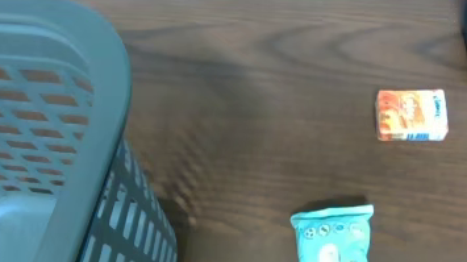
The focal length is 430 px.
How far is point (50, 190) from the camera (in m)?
0.439
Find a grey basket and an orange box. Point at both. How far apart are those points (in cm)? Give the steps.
Grey basket: at (12, 220), depth ≈ 46.0 cm
Orange box: at (409, 108), depth ≈ 47.7 cm
Gap across the image ≈ 45.2 cm
Depth gap = 47.7 - 46.0 = 1.7 cm
Straight-line distance = sqrt(gap across the image^2 + depth gap^2) = sqrt(45.2^2 + 1.7^2) = 45.2 cm
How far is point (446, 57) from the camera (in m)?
0.535
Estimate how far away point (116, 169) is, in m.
0.243
